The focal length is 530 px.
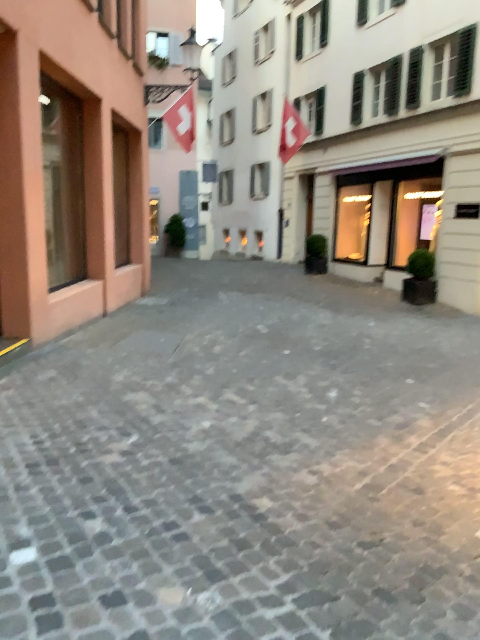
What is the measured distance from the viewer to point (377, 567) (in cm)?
223

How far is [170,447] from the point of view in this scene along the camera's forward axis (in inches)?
130

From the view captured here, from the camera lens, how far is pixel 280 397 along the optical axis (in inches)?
190

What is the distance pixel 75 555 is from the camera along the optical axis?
2080mm

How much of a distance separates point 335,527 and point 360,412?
7.10ft

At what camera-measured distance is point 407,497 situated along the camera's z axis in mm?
3012

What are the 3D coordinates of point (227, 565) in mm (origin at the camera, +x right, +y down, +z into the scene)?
(-46, 1004, 2125)

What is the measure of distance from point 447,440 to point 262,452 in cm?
160

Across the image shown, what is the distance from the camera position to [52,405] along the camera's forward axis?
12.7ft

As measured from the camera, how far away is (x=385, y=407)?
4.86m

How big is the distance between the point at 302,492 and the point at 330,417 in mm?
1548

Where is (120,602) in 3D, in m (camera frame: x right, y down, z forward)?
(-0.41, 0.99, 1.82)

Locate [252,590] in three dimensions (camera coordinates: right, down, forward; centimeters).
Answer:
(5, 103, 198)

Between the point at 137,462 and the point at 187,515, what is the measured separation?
0.63m

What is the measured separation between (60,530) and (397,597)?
1.39m

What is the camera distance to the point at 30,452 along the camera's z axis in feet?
9.90

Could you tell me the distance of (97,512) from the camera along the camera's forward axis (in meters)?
2.42
